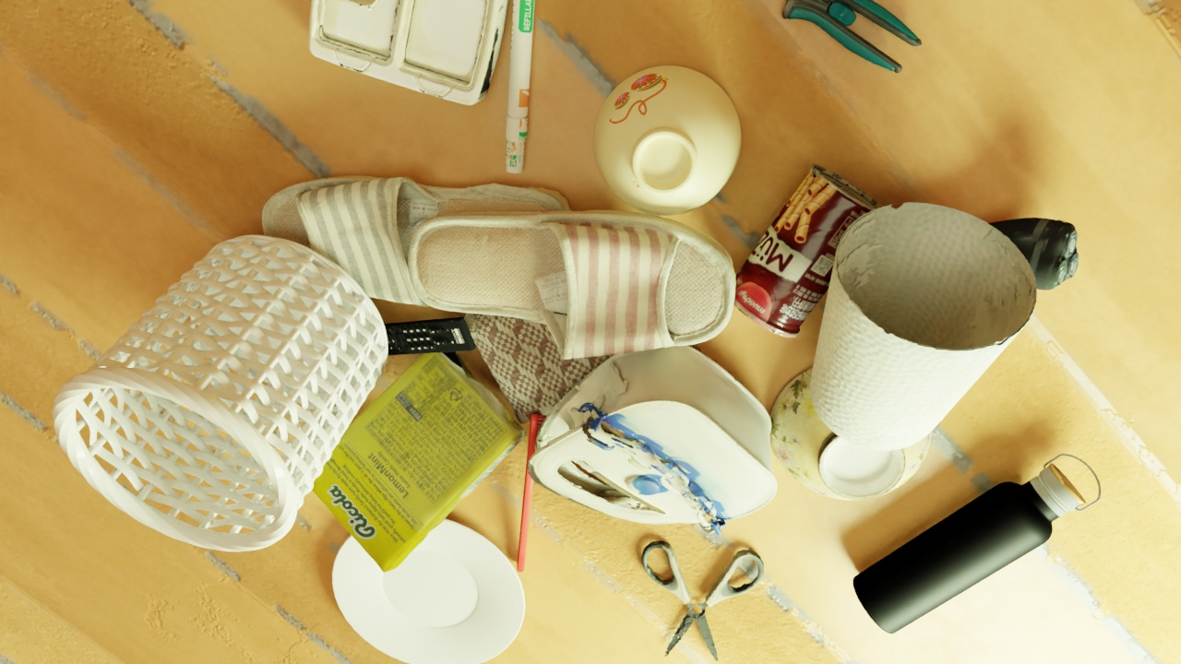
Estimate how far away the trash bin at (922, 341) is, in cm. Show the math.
Edges: (907, 203), (907, 448)
True span across the view ≈ 18.6 cm
Apparent span = 448 - 203 = 245 px
Focal length ≈ 850 px
Depth = focal length × true span / apparent span = 850 × 18.6 / 245 = 64.5 cm
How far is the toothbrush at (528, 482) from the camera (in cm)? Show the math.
Edges: (537, 412), (516, 570)
True span across the view ≈ 15.4 cm
Apparent span = √((537 - 516)² + (570 - 412)²) = 159 px
Depth = focal length × true span / apparent span = 850 × 15.4 / 159 = 82.3 cm
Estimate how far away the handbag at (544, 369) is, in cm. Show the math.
Edges: (465, 315), (551, 411)
True span across the view ≈ 11.2 cm
Apparent span = √((551 - 465)² + (411 - 315)²) = 129 px
Depth = focal length × true span / apparent span = 850 × 11.2 / 129 = 73.8 cm
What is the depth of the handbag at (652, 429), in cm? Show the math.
Edges: (529, 460), (771, 460)
True span across the view ≈ 21.1 cm
Apparent span = 771 - 529 = 242 px
Depth = focal length × true span / apparent span = 850 × 21.1 / 242 = 74.1 cm
